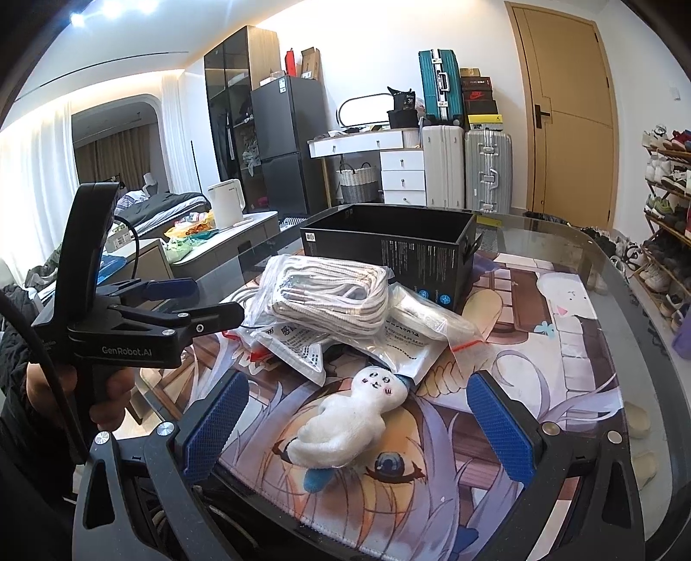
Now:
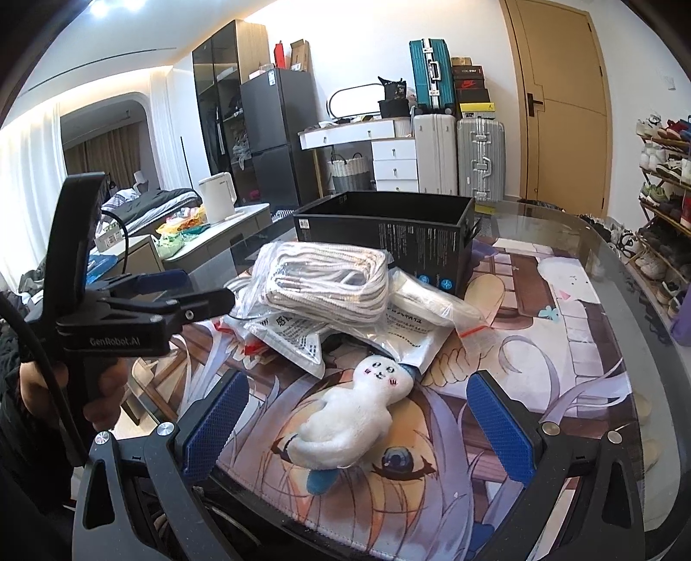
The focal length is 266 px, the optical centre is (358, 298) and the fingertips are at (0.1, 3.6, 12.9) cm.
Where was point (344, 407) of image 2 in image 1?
[340, 413]
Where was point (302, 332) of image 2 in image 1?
[305, 341]
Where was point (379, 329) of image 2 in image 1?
[378, 341]
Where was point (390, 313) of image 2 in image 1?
[389, 326]
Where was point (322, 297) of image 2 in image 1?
[325, 309]
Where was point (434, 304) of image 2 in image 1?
[430, 319]
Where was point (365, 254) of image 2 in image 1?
[367, 270]
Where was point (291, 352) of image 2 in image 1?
[294, 360]
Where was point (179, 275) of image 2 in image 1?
[188, 283]
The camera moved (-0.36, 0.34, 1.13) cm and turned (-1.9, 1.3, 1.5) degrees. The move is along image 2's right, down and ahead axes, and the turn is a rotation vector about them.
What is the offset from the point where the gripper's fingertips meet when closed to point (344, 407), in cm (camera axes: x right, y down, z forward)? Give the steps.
Match in image 1: (340, 413)
Lens distortion: small
Without the rotation = (340, 413) rotated by (1.9, -1.3, -1.5) degrees = (337, 403)
Shift in x = 337 − 344 = -7 px, too small to triangulate
Estimated depth ≈ 11.4 cm
Right of the camera ≈ -0.7 cm
Down from the camera ≈ 5.0 cm
From the fingertips = (right, down, depth) − fingertips = (-0.7, 5.0, 11.4) − (0.1, 3.6, 12.9) = (-0.8, 1.4, -1.5) cm
Between the fingers? yes
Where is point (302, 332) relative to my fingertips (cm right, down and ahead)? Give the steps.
Match in image 1: (305, 341)
Lens distortion: small
Without the rotation = (305, 341) rotated by (1.9, -1.3, -1.5) degrees = (300, 334)
Shift in x = 300 − 302 = -2 px, too small to triangulate
Estimated depth ≈ 19.3 cm
Right of the camera = (x − centre x) × depth ÷ focal length = (302 − 358) × 19.3 ÷ 266 = -4.1 cm
Down from the camera = (y − centre y) × depth ÷ focal length = (332 − 298) × 19.3 ÷ 266 = 2.5 cm
From the fingertips = (right, down, depth) − fingertips = (-4.1, 2.5, 19.3) − (0.1, 3.6, 12.9) = (-4.2, -1.1, 6.4) cm
Between the fingers? no
